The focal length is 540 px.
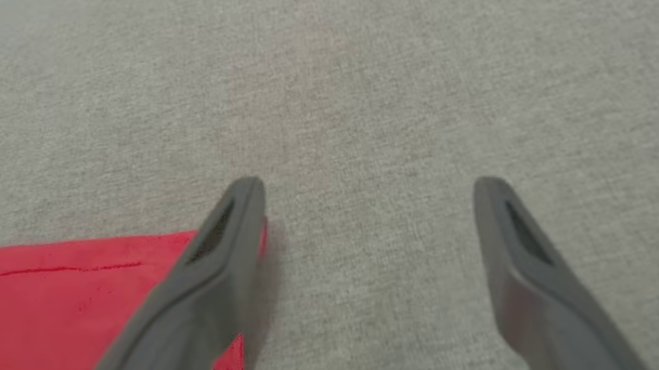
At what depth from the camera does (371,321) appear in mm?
161

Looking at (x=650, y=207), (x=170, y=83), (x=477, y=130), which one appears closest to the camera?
(x=650, y=207)

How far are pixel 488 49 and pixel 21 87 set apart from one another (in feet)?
0.786

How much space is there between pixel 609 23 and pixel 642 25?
1.2 cm

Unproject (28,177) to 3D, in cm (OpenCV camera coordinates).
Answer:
(-13.0, -0.3, 23.7)

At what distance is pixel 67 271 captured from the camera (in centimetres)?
19.7

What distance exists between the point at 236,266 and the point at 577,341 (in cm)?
5.2

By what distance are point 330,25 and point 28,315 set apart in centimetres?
16.8

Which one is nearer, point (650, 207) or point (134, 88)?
point (650, 207)

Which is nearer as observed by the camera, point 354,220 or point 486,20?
point 354,220

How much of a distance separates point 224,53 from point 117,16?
0.098 meters

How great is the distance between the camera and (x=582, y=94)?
0.186 metres

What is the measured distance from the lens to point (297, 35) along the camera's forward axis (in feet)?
0.812

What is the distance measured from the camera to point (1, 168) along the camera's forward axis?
24.6 cm

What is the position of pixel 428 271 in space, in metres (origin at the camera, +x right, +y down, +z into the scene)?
(0.031, 0.027, 0.165)

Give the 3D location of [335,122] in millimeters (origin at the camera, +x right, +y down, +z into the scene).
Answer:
(3, -25, 207)

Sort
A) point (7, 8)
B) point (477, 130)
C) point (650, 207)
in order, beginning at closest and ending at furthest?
1. point (650, 207)
2. point (477, 130)
3. point (7, 8)

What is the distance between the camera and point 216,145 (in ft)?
0.711

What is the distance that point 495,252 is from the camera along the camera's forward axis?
8.8 cm

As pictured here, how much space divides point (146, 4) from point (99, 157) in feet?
0.393

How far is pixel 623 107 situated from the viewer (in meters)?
0.178

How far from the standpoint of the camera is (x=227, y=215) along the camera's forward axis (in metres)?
0.097

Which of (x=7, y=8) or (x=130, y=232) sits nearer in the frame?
(x=130, y=232)
